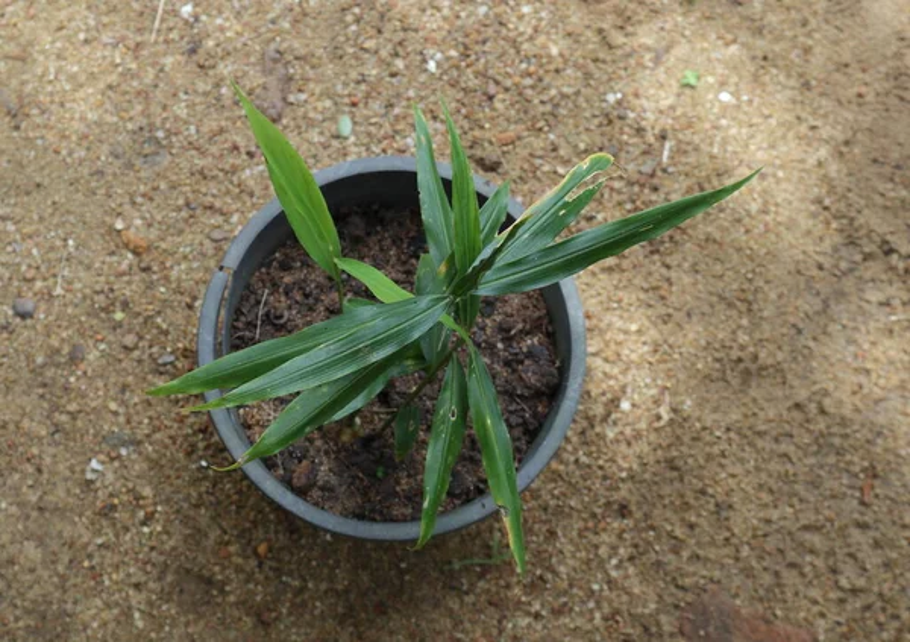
Q: the gray plastic pot at <382, 193>, width
Use a full sentence.
A: For the gray plastic pot at <382, 193>, the width is 28.2 centimeters.
Q: What is the longest dimension of the green leaf at <599, 243>? Use a full sentence.
A: Measured along its longest side, the green leaf at <599, 243> is about 18.7 centimeters.
Q: Could a parallel gripper set to 30 centimeters close around the potted plant?
A: no
Q: Which is further off, the green leaf at <599, 243> or the gray plastic pot at <382, 193>? Use a full sentence.
A: Measured from the camera, the farther of the green leaf at <599, 243> and the gray plastic pot at <382, 193> is the gray plastic pot.
Q: open gripper how much for the plant stem at <423, 383>? Use a full sentence.
A: The span of the plant stem at <423, 383> from edge to edge is 0.5 centimeters.
